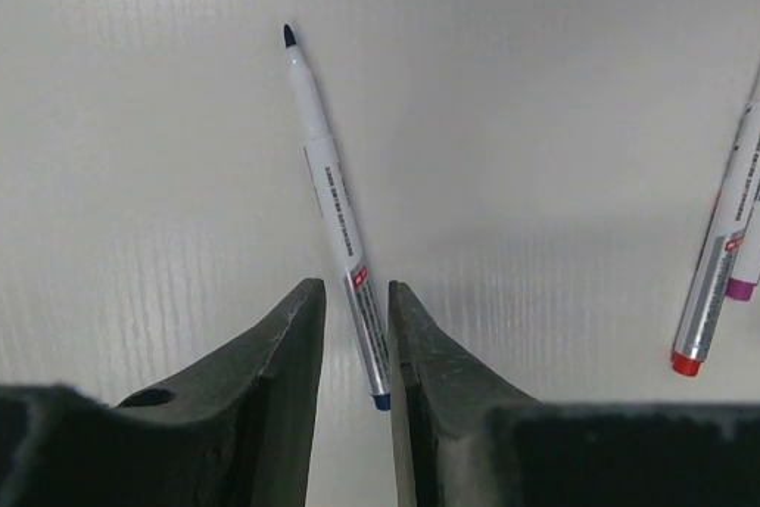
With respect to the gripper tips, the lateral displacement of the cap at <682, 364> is 11.1 centimeters to the right.
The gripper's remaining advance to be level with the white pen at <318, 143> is 6.0 centimeters.
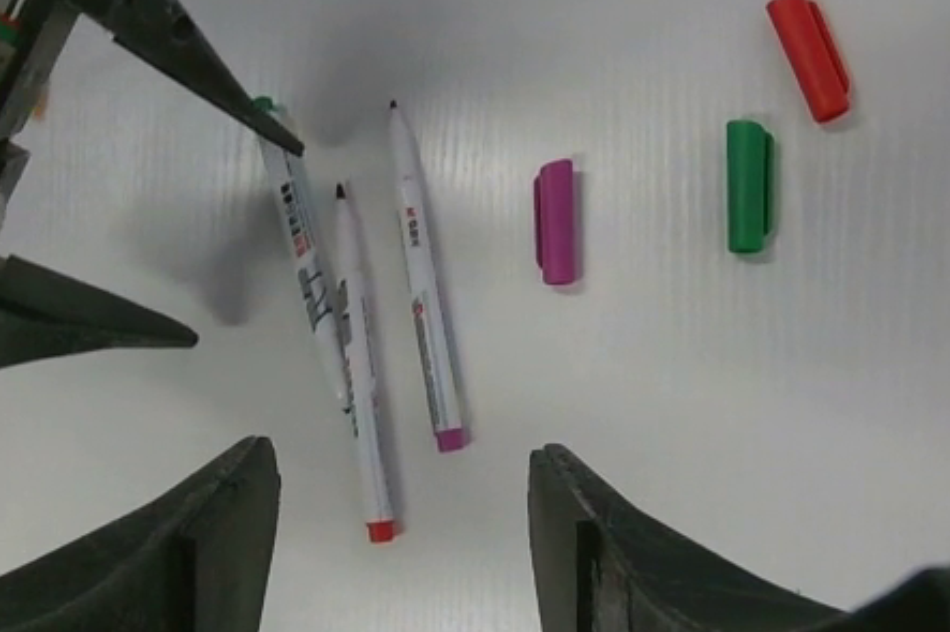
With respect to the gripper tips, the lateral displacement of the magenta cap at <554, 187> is 4.3 centimeters to the right.
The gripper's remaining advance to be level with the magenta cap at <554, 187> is 14.5 centimeters.
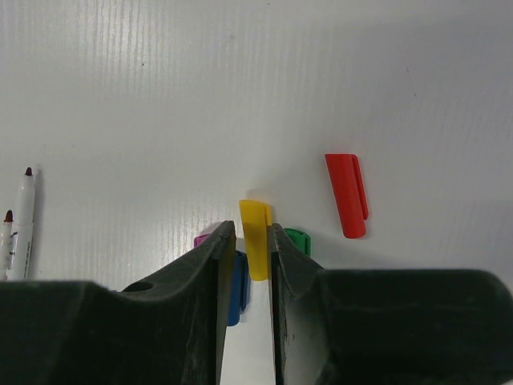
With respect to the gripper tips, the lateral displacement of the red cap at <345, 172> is 4.0 centimeters to the right.
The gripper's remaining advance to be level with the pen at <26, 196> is 2.7 centimeters.
